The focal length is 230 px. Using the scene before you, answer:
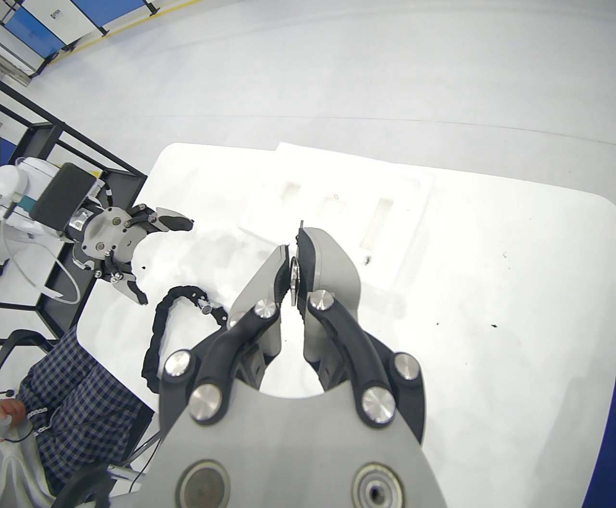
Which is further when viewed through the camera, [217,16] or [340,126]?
[217,16]

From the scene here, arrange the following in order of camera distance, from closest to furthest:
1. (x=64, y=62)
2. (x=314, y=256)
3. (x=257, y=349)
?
1. (x=257, y=349)
2. (x=314, y=256)
3. (x=64, y=62)

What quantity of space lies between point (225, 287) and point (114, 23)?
5186 millimetres

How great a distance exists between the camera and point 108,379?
0.559 m

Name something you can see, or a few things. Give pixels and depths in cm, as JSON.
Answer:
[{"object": "key", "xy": [292, 278], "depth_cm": 11.5}]

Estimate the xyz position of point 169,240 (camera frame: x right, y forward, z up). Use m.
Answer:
(-0.323, 0.548, 0.012)

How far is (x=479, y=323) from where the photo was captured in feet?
1.048

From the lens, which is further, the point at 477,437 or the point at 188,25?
the point at 188,25

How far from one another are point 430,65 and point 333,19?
85.2cm

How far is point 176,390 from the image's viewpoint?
0.064 m

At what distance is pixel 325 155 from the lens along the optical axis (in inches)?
17.47

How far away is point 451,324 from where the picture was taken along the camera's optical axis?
13.00 inches

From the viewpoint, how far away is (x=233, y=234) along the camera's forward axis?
494mm

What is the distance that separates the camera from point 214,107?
1585 millimetres

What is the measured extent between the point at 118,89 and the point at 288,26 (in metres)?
1.891

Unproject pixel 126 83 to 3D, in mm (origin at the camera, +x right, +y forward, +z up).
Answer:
(-1796, 2190, 1649)

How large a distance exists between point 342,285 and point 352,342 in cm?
2.5

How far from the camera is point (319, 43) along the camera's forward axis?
147.4cm
